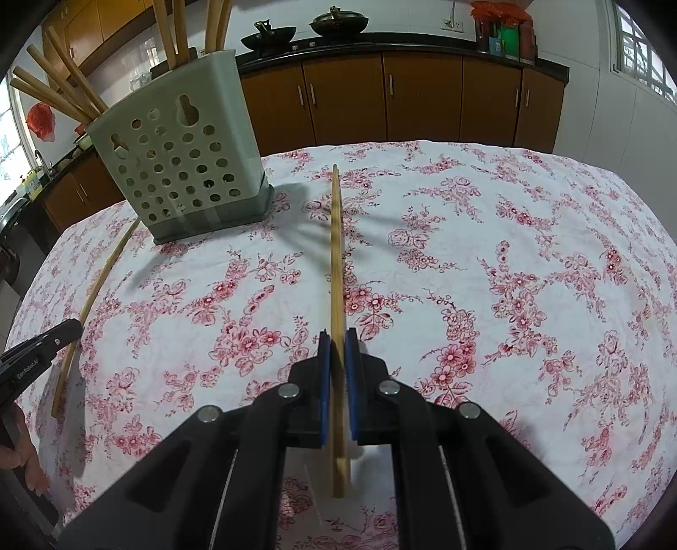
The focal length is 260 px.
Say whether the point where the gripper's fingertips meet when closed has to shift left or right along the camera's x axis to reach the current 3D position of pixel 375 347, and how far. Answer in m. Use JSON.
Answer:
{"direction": "right", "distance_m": 0.018}

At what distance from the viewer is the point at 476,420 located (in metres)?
0.061

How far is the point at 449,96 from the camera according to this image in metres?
0.987

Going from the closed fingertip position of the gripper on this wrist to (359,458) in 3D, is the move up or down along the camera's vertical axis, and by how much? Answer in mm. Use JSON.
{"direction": "down", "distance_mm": 42}

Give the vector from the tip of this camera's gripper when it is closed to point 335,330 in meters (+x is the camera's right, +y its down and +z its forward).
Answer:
(-0.002, -0.009, 0.002)

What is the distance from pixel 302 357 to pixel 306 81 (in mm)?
1278

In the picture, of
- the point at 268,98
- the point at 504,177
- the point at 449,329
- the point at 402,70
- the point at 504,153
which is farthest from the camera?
the point at 268,98

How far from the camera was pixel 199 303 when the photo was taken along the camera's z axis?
0.519ft

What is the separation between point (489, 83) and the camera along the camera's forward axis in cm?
88.5

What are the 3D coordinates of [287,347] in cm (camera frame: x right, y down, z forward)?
(-2.6, 3.8, 13.2)

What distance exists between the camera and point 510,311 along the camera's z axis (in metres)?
0.126

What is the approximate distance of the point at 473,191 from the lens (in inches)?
8.24

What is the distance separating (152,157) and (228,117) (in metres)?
0.071

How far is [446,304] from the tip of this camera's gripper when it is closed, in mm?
65

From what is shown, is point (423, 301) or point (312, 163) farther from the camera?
point (312, 163)

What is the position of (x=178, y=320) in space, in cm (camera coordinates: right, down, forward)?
(-10.6, 3.0, 15.1)

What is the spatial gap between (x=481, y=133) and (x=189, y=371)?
158.1 centimetres

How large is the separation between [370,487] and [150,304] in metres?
0.189

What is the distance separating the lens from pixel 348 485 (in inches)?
3.28

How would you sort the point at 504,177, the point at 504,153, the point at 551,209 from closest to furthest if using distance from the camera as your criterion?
the point at 551,209 < the point at 504,177 < the point at 504,153

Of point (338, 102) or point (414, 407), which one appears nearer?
point (414, 407)

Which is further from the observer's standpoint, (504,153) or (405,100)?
(405,100)

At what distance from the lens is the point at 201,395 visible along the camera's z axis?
117 millimetres

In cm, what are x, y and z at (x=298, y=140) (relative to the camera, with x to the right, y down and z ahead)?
(-19.5, -70.1, 120.9)

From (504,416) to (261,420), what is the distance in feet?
0.354

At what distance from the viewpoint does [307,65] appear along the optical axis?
904 mm

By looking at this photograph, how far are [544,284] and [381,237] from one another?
4.78 inches
